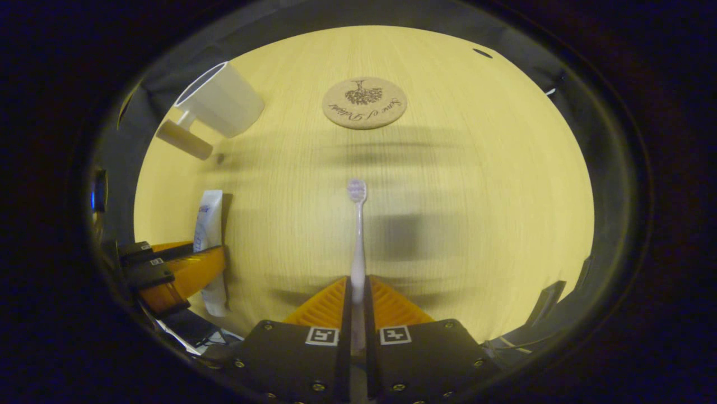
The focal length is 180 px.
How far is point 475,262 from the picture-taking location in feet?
0.412

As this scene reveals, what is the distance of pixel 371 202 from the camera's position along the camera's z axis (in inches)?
5.49

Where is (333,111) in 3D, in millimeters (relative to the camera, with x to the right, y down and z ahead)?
(-25, -105, 152)

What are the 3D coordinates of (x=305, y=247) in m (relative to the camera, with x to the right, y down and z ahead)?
(-0.043, 0.037, 0.137)

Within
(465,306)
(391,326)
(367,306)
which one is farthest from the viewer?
(465,306)

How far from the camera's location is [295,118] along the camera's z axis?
15.7cm

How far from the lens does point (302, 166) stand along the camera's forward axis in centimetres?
14.7

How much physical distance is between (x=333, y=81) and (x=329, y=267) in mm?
225

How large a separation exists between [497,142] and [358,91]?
0.162 metres

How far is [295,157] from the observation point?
149 millimetres

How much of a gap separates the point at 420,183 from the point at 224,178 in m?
0.197

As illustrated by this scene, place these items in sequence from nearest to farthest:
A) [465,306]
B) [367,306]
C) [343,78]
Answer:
1. [367,306]
2. [465,306]
3. [343,78]

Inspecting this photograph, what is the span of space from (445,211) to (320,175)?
10.8 centimetres

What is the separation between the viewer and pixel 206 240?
4.41 inches

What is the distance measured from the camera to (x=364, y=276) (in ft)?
0.428

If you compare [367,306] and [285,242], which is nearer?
[367,306]

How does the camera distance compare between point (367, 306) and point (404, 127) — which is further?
point (404, 127)

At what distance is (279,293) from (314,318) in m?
0.071

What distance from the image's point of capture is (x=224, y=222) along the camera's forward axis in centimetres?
14.5

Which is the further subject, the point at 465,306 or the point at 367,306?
the point at 465,306

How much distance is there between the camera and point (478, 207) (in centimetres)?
13.3

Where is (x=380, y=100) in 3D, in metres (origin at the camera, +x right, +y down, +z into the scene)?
(0.022, -0.121, 0.151)

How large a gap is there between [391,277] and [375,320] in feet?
0.174
